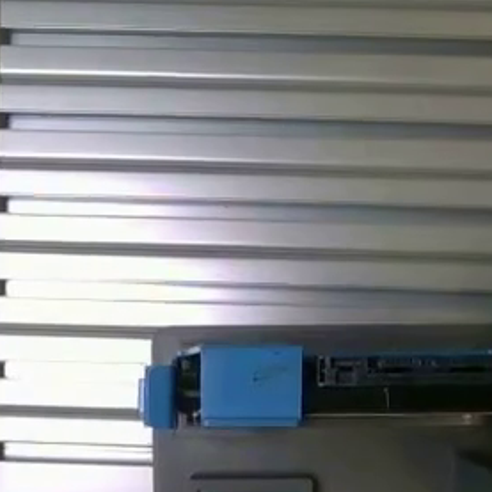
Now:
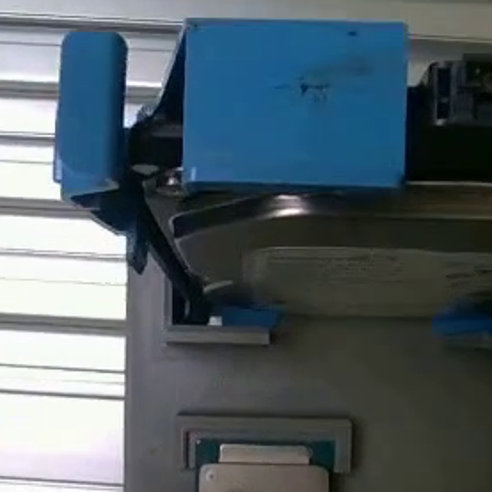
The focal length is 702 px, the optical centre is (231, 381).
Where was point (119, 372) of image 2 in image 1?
[149, 446]
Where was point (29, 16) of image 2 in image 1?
[76, 196]
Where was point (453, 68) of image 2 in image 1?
[326, 360]
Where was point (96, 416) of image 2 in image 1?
[133, 477]
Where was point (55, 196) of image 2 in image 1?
[99, 323]
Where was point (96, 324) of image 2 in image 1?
[131, 413]
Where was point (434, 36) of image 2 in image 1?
[364, 203]
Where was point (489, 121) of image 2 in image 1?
[343, 384]
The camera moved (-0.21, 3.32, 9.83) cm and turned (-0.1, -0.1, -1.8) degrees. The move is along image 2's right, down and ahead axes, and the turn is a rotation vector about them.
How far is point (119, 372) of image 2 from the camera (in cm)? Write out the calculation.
Match in image 1: (149, 446)
Lens distortion: small
Without the rotation = (149, 446) rotated by (0.1, 0.1, 1.8) degrees = (148, 442)
Shift in y = 442 - 372 = 70 px
Pixels from centre = 442 - 381 = 61 px
Depth = (focal length · move down - pixels from centre · move ahead) / shift = (702 · 3.32 - 61 · 9.83) / 70 = (2330.64 - 599.63) / 70 = 1731.01 / 70 = 24.7 cm
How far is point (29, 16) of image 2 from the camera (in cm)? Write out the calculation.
Match in image 1: (76, 196)
Lens distortion: small
Without the rotation = (76, 196) rotated by (0.1, 0.1, 1.8) degrees = (83, 190)
Shift in y = 190 - 16 = 174 px
Pixels from centre = 190 - 381 = -191 px
Depth = (focal length · move down - pixels from centre · move ahead) / shift = (702 · 3.32 - (-191) · 9.83) / 174 = (2330.64 - (-1877.53)) / 174 = 4208.17 / 174 = 24.2 cm
